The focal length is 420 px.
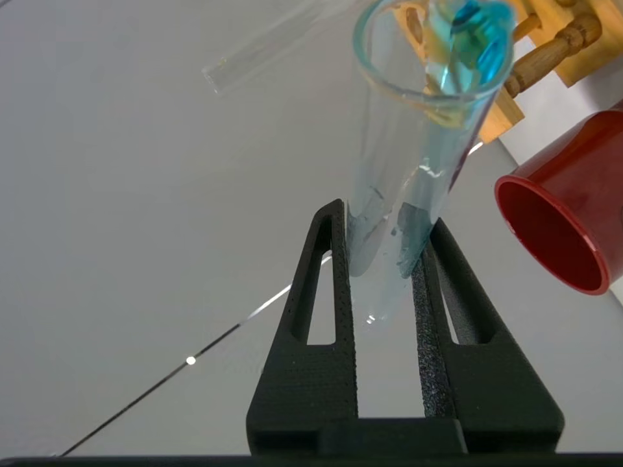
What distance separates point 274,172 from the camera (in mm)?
431

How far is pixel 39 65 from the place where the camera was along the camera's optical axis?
0.446 metres

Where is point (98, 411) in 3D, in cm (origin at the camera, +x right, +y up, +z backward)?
(-22.5, -18.9, -46.0)

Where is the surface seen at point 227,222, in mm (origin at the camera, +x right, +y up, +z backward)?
(-85, 12, -438)

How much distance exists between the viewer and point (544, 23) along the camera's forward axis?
0.230 metres

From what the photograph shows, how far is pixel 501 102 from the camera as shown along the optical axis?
18.8 cm

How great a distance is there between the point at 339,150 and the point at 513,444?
37.8cm

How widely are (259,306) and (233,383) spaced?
86 mm

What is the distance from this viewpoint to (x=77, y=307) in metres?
0.457

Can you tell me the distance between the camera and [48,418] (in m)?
0.466

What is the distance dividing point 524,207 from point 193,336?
1.126 ft

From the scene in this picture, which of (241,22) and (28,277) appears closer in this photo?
(241,22)

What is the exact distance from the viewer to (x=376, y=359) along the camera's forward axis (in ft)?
1.395

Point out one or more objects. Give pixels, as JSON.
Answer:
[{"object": "tube", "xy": [411, 130]}]

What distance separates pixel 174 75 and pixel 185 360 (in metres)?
0.294

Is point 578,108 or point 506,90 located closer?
point 506,90

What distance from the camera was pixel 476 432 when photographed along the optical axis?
0.064m

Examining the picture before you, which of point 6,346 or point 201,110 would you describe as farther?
point 6,346
